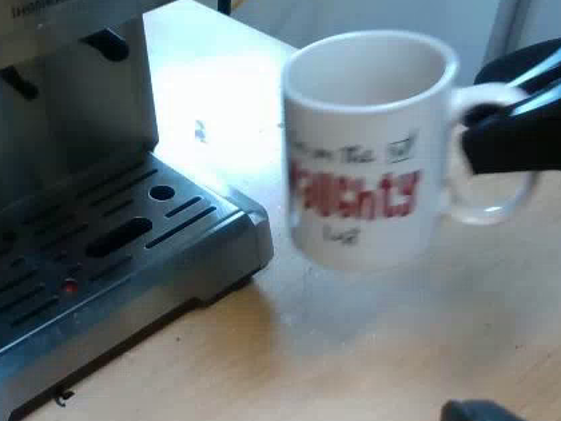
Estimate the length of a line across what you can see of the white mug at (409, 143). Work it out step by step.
Actual size: about 11.1 cm
Opposite edges: (403, 32), (416, 256)
Size in pixels = sqrt((416 - 403)^2 + (256 - 32)^2) = 224 px
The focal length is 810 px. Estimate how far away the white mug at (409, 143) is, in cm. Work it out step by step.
Distance from the camera = focal length * actual size / size in pixels = 810 * 11.1 / 224 = 40.1 cm
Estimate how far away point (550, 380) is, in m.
0.537
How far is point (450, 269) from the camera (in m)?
0.616
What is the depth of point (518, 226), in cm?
65.4
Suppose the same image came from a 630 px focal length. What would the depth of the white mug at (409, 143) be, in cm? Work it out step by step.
Distance from the camera = focal length * actual size / size in pixels = 630 * 11.1 / 224 = 31.2 cm
